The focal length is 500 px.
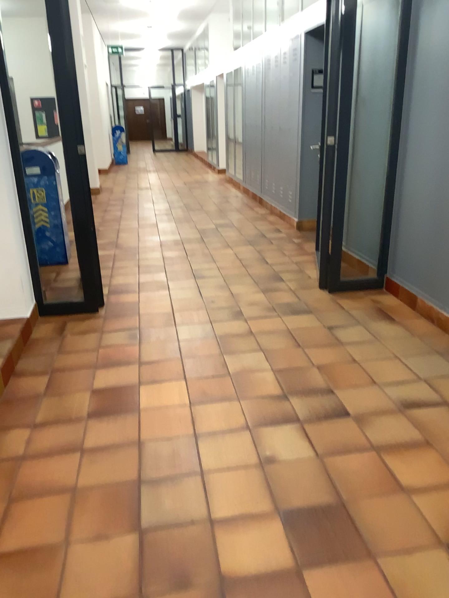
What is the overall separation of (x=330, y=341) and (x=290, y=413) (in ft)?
2.90

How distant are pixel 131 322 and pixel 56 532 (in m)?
1.88

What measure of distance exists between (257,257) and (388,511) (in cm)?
336

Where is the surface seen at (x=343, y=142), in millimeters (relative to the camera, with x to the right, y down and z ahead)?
(852, -1063, 3523)

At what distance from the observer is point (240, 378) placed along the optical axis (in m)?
2.74

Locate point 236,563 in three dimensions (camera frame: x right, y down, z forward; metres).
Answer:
(0.04, 0.88, 1.62)

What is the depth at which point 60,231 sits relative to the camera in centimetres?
461

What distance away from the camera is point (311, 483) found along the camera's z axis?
6.42 ft

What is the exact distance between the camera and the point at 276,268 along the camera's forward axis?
462 centimetres

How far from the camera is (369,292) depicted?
3945 mm

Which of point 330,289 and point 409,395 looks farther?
point 330,289

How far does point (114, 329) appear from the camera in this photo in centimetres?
341

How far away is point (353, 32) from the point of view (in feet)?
10.9

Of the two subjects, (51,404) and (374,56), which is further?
(374,56)

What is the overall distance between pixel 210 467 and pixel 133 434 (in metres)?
0.43

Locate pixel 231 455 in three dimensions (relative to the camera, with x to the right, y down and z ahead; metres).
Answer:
(0.03, 0.70, 2.13)

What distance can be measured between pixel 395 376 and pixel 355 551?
1.27m

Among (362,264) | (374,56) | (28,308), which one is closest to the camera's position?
(28,308)

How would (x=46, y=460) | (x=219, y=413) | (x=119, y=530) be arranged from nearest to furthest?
(x=119, y=530), (x=46, y=460), (x=219, y=413)

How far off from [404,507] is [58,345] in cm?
223

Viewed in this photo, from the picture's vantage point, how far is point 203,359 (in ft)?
9.73

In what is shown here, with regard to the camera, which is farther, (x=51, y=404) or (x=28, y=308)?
(x=28, y=308)

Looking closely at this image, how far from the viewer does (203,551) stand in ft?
5.44
